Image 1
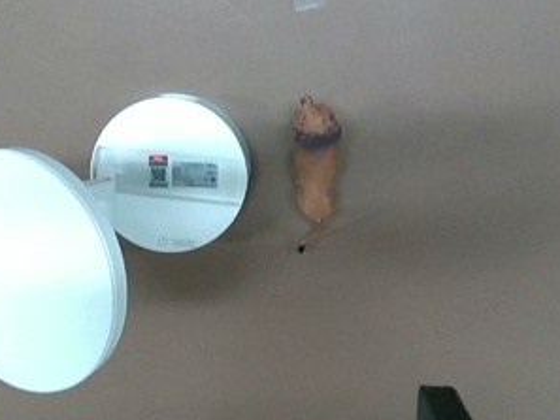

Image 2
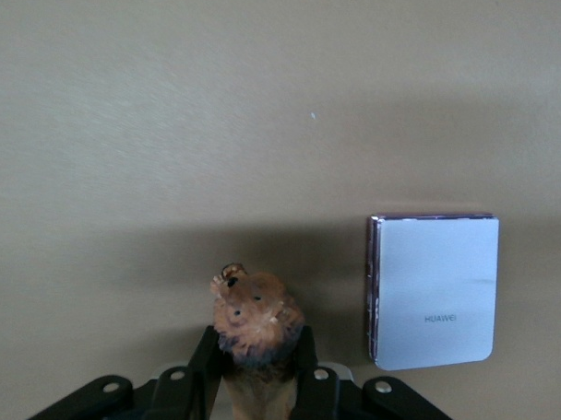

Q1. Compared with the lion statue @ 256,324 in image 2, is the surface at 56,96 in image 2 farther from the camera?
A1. yes

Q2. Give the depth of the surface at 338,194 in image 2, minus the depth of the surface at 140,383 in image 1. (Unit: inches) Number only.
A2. -16.6

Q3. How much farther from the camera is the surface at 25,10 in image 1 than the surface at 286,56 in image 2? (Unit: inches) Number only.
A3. 13.9

